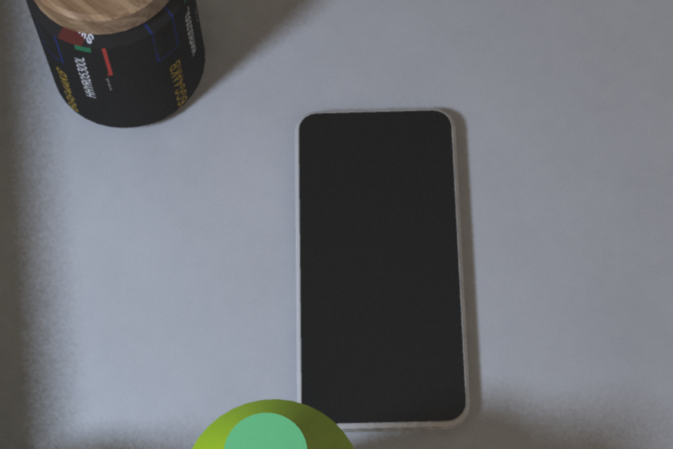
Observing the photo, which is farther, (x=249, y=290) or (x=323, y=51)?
(x=323, y=51)

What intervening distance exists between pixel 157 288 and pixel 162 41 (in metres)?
0.115

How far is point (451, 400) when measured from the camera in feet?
2.457

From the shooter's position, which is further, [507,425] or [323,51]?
[323,51]

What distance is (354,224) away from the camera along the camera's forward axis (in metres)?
0.785

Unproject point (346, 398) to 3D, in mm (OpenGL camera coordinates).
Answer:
(5, -77, -750)

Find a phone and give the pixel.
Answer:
(380, 270)

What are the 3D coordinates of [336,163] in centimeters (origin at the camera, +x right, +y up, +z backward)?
(0.0, 2.9, -79.8)

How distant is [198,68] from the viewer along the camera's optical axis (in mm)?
811

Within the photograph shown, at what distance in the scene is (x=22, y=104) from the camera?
824mm

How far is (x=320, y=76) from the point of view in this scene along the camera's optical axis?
82.7 cm

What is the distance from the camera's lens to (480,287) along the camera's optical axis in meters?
0.780

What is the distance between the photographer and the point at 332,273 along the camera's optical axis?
0.775m

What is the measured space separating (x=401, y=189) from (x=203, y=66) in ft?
0.382

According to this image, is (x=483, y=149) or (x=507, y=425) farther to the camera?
(x=483, y=149)

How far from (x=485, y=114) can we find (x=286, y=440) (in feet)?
0.866

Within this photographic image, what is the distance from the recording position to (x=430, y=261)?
0.777 metres

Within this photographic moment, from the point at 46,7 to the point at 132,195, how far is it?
4.36 inches
